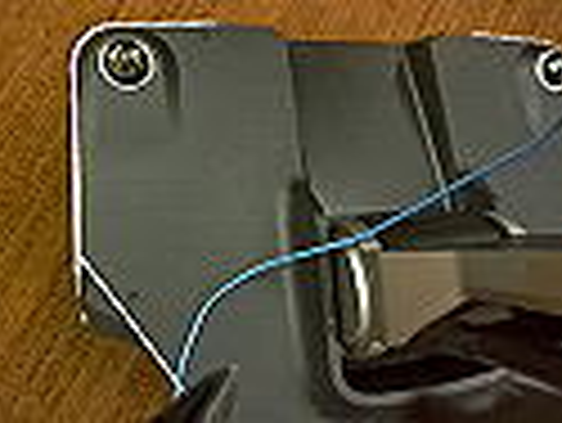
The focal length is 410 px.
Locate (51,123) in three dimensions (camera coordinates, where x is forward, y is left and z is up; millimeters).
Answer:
(669, 370, 142)

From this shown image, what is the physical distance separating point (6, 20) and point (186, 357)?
0.635 meters

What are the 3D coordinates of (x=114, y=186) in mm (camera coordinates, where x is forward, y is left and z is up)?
(407, 164, 24)

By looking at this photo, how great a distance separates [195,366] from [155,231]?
134 mm

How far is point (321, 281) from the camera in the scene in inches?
15.22

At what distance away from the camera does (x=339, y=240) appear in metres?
0.368

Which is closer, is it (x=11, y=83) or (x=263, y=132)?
(x=263, y=132)

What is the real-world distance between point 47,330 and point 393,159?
0.578m

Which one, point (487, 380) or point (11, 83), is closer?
point (487, 380)

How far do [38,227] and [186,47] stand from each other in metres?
0.404

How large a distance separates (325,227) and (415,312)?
0.122m

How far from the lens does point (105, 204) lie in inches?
15.85

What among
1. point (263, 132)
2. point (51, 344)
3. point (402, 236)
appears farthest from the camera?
point (51, 344)

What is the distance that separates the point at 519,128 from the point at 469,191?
11.8 cm

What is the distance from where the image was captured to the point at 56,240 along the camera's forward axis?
65.9 cm

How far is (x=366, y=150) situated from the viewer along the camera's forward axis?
500mm

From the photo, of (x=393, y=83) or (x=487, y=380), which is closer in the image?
(x=487, y=380)

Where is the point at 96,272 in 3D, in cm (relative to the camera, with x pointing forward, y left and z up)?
(38.7, 17.3, -5.7)

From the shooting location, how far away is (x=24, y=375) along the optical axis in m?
0.632

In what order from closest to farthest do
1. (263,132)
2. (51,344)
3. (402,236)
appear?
(402,236), (263,132), (51,344)

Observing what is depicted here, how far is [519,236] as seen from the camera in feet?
1.154

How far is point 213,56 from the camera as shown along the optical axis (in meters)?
0.450

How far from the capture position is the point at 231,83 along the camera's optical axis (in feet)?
1.469
